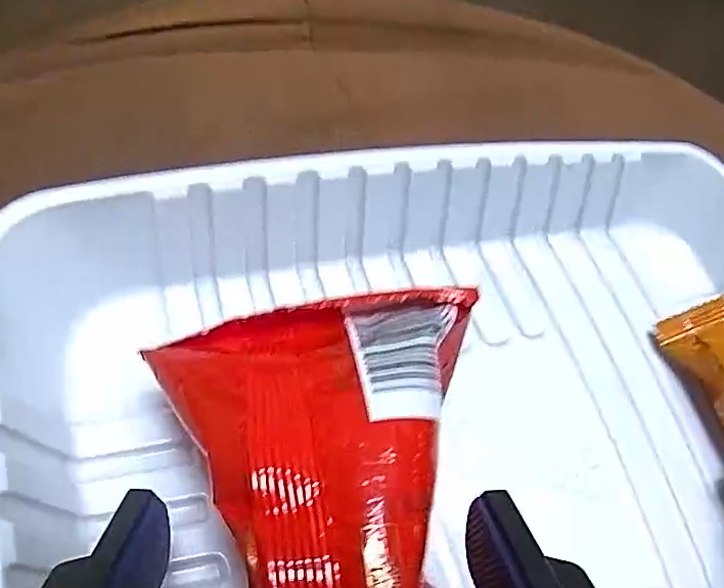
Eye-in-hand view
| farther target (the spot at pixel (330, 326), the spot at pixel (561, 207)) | the spot at pixel (561, 207) |
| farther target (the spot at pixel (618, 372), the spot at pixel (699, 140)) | the spot at pixel (699, 140) |
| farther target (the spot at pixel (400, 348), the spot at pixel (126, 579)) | the spot at pixel (400, 348) |
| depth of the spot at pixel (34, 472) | 5.3 in |
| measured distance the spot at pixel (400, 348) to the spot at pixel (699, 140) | 10.7 in |
